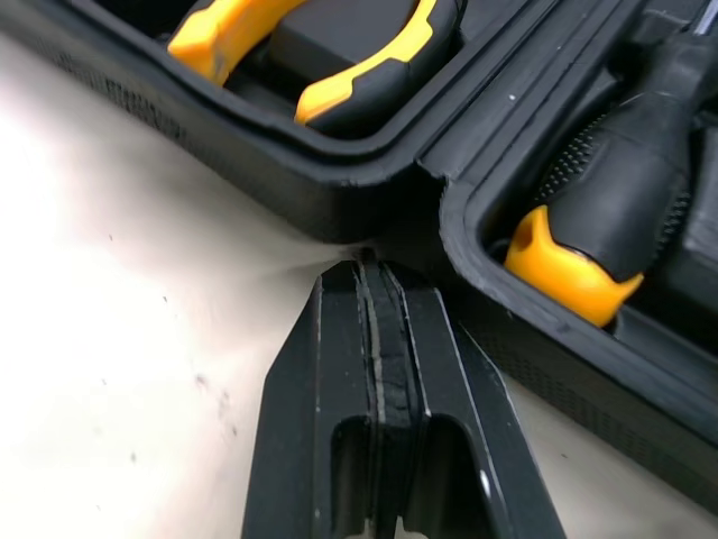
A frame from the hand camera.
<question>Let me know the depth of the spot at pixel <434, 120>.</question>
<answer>8.3 cm</answer>
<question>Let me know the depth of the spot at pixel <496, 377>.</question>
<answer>6.2 cm</answer>
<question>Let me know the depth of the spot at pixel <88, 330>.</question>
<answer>9.2 cm</answer>
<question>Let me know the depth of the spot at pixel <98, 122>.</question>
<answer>11.5 cm</answer>
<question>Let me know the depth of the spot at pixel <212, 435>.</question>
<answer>8.4 cm</answer>
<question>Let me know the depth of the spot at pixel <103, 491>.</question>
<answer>7.7 cm</answer>
